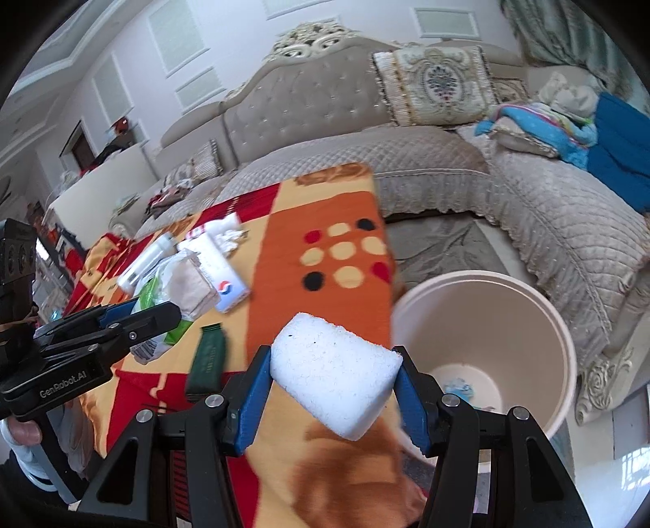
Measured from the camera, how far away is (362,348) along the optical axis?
0.101m

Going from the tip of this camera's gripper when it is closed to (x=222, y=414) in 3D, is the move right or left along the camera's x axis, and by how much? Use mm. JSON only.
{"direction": "left", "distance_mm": 35}

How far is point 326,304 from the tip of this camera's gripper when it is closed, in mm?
134

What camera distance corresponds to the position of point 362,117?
123.8 centimetres

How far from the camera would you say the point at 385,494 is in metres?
0.125

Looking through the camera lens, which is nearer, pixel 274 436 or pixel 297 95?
pixel 274 436

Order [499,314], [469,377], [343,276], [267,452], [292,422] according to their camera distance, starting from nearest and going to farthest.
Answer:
1. [267,452]
2. [292,422]
3. [343,276]
4. [499,314]
5. [469,377]

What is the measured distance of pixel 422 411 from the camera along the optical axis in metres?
0.071

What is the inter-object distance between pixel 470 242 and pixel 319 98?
3.863 feet

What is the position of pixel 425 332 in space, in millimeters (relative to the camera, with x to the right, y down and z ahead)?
(159, 70, 378)

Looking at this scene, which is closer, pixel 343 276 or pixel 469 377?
pixel 343 276

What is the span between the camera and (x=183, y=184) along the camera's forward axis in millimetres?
1462

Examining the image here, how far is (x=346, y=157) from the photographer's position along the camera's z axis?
38.83 inches

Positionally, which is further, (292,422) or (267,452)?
(292,422)

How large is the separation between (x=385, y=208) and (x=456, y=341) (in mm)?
811

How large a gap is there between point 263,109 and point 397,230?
1176 mm

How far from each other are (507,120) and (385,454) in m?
1.104

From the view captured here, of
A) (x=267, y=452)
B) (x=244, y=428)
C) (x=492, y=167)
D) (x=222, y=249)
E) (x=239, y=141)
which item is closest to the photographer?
(x=244, y=428)

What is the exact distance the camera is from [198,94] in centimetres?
135.4

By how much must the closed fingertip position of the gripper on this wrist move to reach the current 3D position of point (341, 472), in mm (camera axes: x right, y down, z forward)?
(9, 93, 13)

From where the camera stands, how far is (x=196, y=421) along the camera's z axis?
0.202 feet

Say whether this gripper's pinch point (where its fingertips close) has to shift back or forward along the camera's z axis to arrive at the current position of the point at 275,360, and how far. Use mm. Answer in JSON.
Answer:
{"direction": "back", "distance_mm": 23}

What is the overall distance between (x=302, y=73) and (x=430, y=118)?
822mm

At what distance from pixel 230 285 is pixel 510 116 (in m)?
1.094

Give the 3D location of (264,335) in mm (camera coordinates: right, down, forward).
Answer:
(-66, 49, 256)

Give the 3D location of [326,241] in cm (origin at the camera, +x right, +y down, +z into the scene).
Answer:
(-0.2, -6.5, 34.2)

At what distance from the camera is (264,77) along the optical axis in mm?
1182
